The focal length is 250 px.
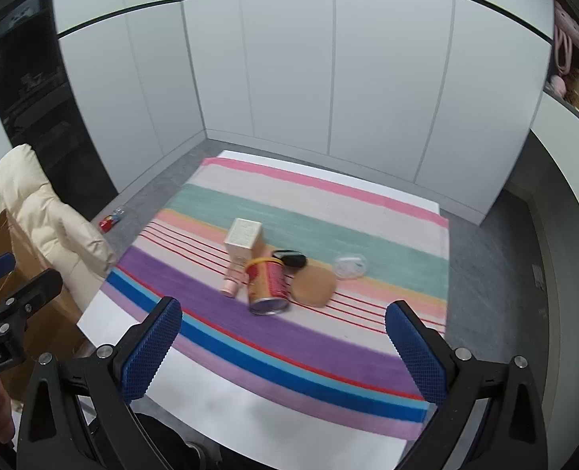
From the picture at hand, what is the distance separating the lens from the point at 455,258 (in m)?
0.914

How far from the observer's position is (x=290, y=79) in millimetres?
1005

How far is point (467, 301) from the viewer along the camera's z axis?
0.775 meters

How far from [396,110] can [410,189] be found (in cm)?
42.2

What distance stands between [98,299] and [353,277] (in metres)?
0.446

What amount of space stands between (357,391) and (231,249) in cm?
26.9

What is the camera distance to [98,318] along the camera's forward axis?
0.308 metres

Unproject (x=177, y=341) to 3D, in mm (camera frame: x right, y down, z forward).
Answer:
(-158, 154, 299)

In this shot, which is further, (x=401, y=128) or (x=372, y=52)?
(x=401, y=128)

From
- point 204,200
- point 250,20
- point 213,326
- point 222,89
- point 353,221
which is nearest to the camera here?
point 213,326

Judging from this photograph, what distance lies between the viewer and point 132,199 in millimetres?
1192

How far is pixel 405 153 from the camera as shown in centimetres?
100.9

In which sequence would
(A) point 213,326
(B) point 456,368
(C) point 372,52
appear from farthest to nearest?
(C) point 372,52 > (A) point 213,326 > (B) point 456,368

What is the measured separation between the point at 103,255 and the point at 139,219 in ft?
2.780

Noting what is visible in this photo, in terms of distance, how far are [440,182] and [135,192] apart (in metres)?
1.651

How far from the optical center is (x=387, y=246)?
1.314ft

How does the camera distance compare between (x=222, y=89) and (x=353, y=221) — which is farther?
(x=222, y=89)

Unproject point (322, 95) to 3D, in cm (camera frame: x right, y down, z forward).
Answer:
(15.6, -64.8, 99.8)

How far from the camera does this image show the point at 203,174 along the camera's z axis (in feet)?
1.781

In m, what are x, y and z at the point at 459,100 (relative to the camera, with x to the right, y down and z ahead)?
(0.690, -0.532, 0.689)

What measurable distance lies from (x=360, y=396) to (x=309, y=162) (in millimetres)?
1247

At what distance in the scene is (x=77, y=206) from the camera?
88.9 centimetres

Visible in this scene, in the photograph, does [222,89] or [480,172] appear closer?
[480,172]
